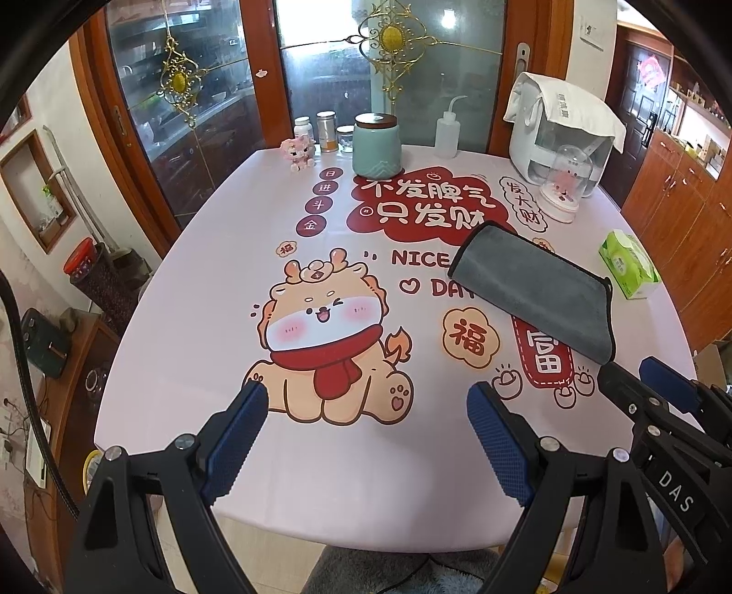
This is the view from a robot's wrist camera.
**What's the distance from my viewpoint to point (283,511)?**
~238 millimetres

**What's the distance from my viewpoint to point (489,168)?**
~627 millimetres

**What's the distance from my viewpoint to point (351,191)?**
~555 millimetres

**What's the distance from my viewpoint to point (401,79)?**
~572 millimetres

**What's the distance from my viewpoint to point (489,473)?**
~251 millimetres

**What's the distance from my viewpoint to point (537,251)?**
~429 millimetres

